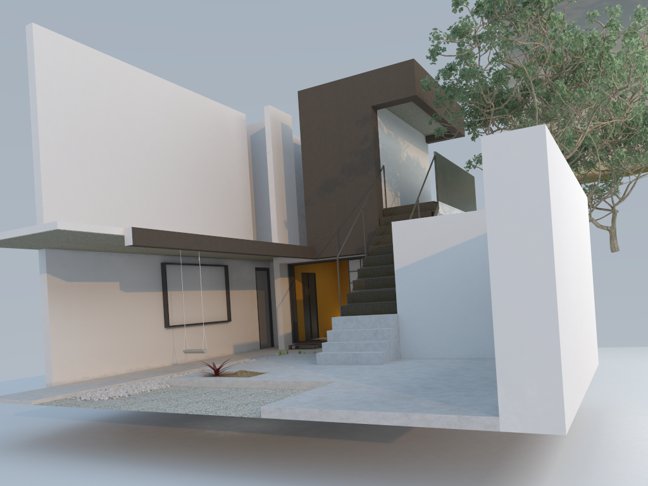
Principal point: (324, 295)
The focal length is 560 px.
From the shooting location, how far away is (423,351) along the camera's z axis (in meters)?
8.95

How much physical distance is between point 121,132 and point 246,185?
12.4 ft

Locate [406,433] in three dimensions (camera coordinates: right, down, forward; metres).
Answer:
(1.07, 1.77, 7.22)

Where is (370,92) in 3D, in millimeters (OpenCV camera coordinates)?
(967, -4237, 11620)

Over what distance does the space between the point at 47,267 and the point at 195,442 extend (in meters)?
3.87

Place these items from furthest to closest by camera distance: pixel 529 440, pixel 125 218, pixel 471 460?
pixel 125 218 > pixel 529 440 > pixel 471 460

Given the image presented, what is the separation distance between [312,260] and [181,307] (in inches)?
127

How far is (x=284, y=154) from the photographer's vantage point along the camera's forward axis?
13.7 meters

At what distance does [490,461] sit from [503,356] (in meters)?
1.88

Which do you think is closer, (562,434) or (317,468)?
(562,434)

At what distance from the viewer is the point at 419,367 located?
7.80 m

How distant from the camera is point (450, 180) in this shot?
12.3m

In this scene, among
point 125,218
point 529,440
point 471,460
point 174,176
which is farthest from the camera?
point 174,176

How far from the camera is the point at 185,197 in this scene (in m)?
11.7

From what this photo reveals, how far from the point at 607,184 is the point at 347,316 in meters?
11.0

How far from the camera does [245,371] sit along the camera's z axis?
8.34 m

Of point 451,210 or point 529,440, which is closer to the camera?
point 529,440

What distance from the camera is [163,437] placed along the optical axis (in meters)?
7.84

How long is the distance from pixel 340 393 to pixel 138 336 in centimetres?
569

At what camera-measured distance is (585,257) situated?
695cm

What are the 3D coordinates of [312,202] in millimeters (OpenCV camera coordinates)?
(-259, -2071, 12356)

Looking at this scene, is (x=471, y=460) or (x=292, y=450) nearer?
(x=471, y=460)

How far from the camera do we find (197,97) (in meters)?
12.3
